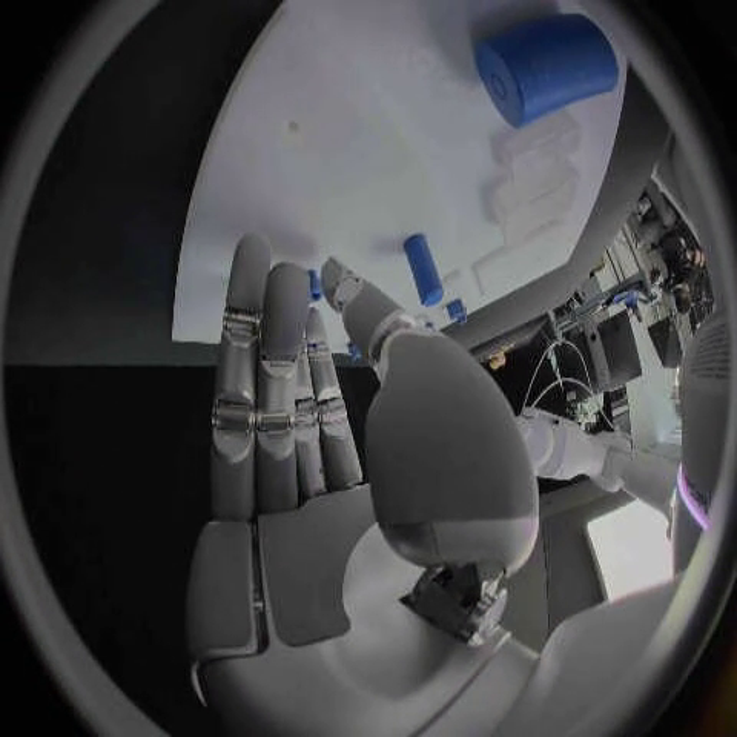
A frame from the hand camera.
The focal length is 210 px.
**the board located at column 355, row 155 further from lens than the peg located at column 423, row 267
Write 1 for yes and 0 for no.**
0

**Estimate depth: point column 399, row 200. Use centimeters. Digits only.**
11.0

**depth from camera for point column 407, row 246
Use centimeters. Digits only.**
12.7

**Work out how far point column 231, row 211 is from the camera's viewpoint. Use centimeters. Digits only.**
8.0

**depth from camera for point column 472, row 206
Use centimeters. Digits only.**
12.1

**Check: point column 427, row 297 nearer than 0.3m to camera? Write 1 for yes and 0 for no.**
1

